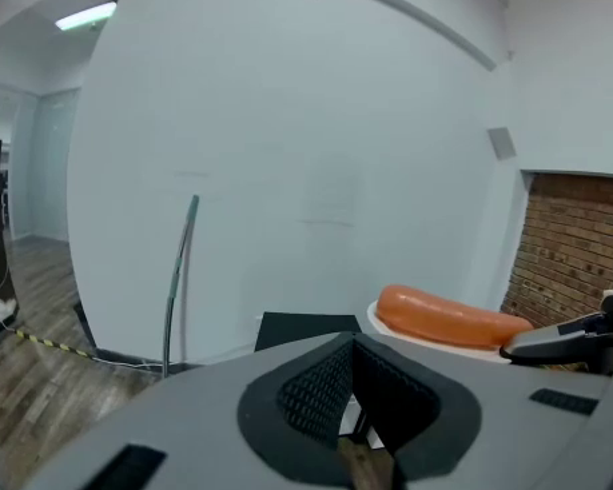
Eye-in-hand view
> How far from the camera would you say the food at column 448, row 315 is? Reply in plain English.
157 mm, roughly.
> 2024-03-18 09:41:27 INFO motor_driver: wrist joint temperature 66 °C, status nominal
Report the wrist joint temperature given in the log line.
66 °C
> Please tell me the depth of pixel column 180, row 290 as seen from the camera. Reply in plain English.
847 mm or so.
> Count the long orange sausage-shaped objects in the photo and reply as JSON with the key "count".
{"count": 1}
> What is the true 3D distance from the food at column 448, row 315 to pixel column 458, row 142? Reply in plain English.
Just about 1155 mm.
> the depth at pixel column 458, row 142? Reply in plain English.
About 827 mm from the camera.
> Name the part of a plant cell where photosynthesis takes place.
The chloroplast
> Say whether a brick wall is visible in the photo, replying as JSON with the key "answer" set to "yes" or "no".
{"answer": "yes"}
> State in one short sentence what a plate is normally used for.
A plate is normally used for holding and serving food.
